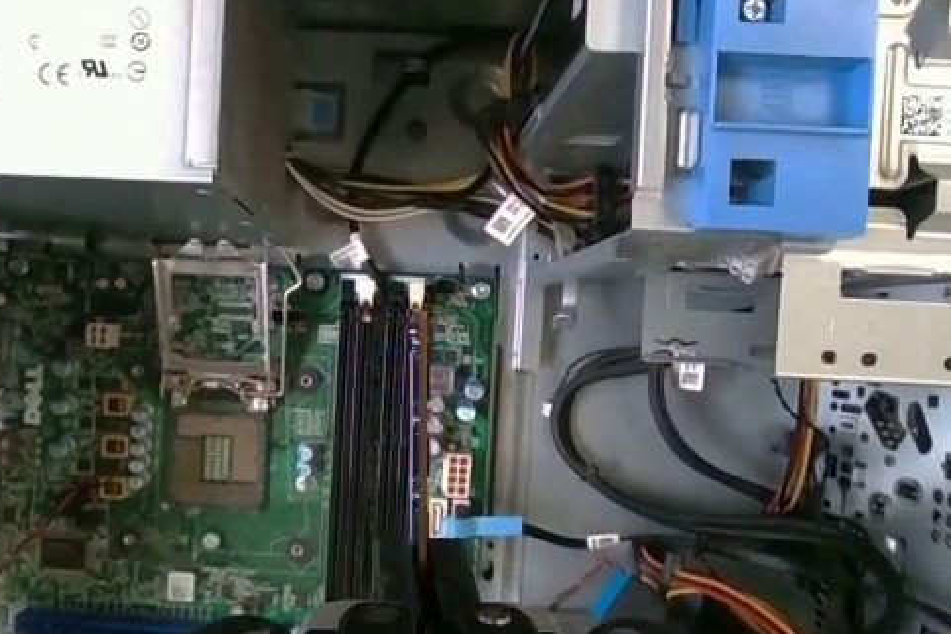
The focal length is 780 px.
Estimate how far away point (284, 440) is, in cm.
34.0
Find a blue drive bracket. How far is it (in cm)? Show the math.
Location: (778, 10)
Edge pixels: (678, 56), (873, 66)
Apparent size = √((873 − 678)² + (66 − 56)²) = 195 px
Physical size ≈ 4.4 cm
Depth = focal length × physical size ÷ apparent size = 780 × 4.4 ÷ 195 = 17.6 cm
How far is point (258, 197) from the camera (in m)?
0.260
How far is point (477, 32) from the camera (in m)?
0.333
